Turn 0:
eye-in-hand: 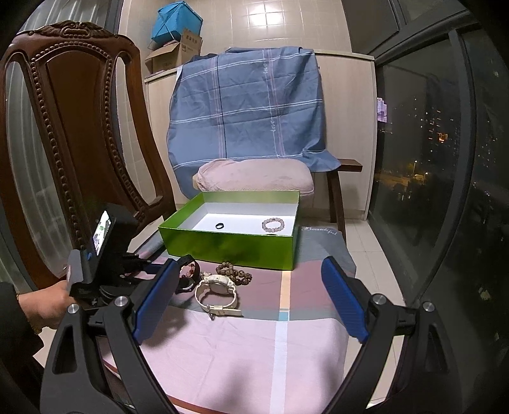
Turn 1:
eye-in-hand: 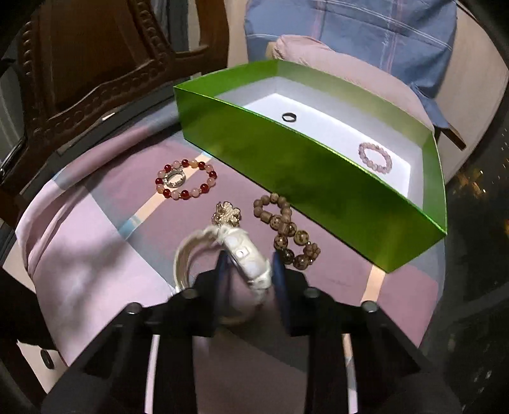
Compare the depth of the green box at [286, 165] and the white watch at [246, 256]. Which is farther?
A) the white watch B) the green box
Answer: B) the green box
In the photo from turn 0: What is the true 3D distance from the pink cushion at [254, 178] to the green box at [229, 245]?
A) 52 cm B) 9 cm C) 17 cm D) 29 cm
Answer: D) 29 cm
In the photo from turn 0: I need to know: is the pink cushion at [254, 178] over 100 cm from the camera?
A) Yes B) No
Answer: B) No
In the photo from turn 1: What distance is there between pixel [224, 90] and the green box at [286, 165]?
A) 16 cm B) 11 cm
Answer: A) 16 cm
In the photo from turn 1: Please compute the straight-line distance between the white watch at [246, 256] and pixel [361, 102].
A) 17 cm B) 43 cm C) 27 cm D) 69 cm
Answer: C) 27 cm
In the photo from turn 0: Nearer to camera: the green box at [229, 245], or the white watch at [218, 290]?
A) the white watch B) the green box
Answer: A) the white watch
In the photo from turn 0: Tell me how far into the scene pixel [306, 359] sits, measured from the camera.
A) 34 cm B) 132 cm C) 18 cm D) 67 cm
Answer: C) 18 cm
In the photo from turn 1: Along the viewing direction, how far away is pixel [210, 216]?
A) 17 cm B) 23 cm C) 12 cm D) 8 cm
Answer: A) 17 cm
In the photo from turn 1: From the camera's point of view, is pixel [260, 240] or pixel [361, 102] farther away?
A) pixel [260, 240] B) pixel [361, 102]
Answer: B) pixel [361, 102]
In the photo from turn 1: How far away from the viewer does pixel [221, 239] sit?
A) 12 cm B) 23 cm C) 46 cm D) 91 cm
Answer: A) 12 cm
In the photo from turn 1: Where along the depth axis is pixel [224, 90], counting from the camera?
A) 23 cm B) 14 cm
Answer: A) 23 cm
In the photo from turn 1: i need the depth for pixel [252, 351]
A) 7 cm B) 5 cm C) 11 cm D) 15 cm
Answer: C) 11 cm
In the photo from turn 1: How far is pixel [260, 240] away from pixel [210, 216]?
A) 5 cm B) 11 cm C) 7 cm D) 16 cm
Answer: A) 5 cm
